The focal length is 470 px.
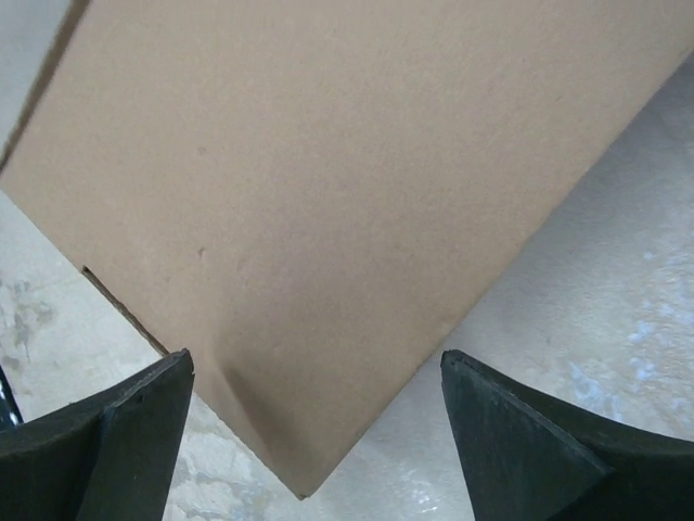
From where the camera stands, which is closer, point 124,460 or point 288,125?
point 124,460

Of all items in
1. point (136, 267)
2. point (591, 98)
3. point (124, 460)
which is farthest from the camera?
point (136, 267)

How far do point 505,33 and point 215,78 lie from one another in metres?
0.093

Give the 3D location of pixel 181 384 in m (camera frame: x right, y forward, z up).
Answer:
(-0.045, 0.125, -0.034)

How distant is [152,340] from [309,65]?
0.363 feet

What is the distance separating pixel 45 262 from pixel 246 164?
0.603ft

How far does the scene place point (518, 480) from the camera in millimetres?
88

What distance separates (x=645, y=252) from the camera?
7.05 inches

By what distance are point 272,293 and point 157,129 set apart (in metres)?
0.074

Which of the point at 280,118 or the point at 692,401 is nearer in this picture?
the point at 280,118

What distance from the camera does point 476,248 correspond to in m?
0.137

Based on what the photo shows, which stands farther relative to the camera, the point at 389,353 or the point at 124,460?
the point at 389,353

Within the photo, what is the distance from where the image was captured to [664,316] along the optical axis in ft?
0.583

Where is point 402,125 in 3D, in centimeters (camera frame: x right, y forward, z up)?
(1.6, 14.1, 4.0)

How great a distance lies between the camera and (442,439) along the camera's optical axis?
0.201 m

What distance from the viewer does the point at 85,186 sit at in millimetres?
178

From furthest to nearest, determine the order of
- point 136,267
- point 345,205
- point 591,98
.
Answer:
1. point 136,267
2. point 345,205
3. point 591,98

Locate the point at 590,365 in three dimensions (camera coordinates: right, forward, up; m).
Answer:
(0.094, 0.185, -0.040)

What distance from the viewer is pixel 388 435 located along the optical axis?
0.208 m

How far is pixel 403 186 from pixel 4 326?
27.2cm

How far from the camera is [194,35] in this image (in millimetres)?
160

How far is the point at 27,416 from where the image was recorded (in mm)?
272

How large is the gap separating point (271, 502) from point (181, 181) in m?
0.159
